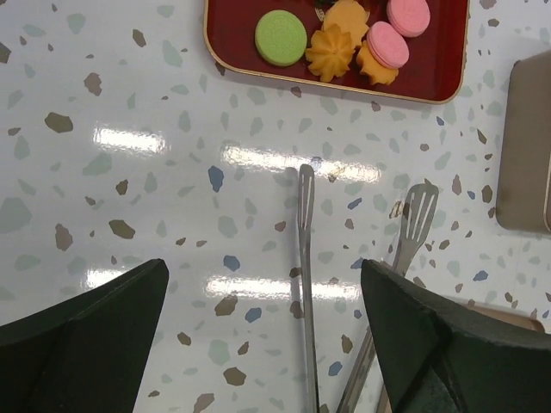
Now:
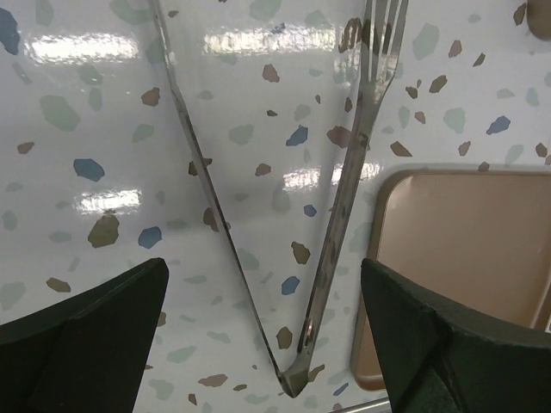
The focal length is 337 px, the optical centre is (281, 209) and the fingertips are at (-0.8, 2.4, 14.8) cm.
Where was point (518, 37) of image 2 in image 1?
[491, 225]
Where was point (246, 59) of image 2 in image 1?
[337, 214]
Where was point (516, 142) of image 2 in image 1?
[492, 289]
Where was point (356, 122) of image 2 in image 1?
[396, 261]
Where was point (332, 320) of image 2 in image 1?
[360, 404]
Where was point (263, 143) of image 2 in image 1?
[337, 264]
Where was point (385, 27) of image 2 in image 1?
[419, 211]
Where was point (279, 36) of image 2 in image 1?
[357, 204]
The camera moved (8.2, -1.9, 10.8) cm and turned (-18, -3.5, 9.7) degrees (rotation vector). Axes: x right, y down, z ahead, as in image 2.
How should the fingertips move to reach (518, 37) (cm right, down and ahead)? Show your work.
Same point in image 1: (491, 225)
Lens distortion: small
Without the rotation = (491, 225) rotated by (18, 3.5, -9.7) degrees = (524, 74)
Parallax in y = 74 - 37 = 37 px
Pixels from centre = 74 - 209 = -135 px
Depth = (focal length * move down - pixels from centre * move ahead) / parallax = (337 * (-1.9) - (-135) * 10.8) / 37 = (-640.3 - (-1458)) / 37 = 817.7 / 37 = 22.1 cm
Right of the camera: about 15.8 cm
Down from the camera: about -11.4 cm
Offset = (right, down, depth) - fingertips = (15.8, -11.4, 22.1) - (-0.8, 2.4, 14.8) = (16.6, -13.8, 7.3) cm
Between the fingers? no
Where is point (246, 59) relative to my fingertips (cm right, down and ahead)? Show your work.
Same point in image 1: (337, 214)
Lens distortion: small
Without the rotation = (337, 214) rotated by (18, 3.5, -9.7) degrees = (353, 93)
Parallax in x = 353 - 246 = 107 px
Pixels from centre = 353 - 281 = 72 px
Depth = (focal length * move right - pixels from centre * move ahead) / parallax = (337 * 8.2 - 72 * 10.8) / 107 = (2763.4 - 777.6) / 107 = 1985.8 / 107 = 18.6 cm
Right of the camera = (x - centre x) * depth / focal length = (246 - 281) * 18.6 / 337 = -1.9 cm
Down from the camera = (y - centre y) * depth / focal length = (59 - 209) * 18.6 / 337 = -8.3 cm
Offset = (right, down, depth) - fingertips = (-1.9, -8.3, 18.6) - (-0.8, 2.4, 14.8) = (-1.1, -10.7, 3.8) cm
Between the fingers? no
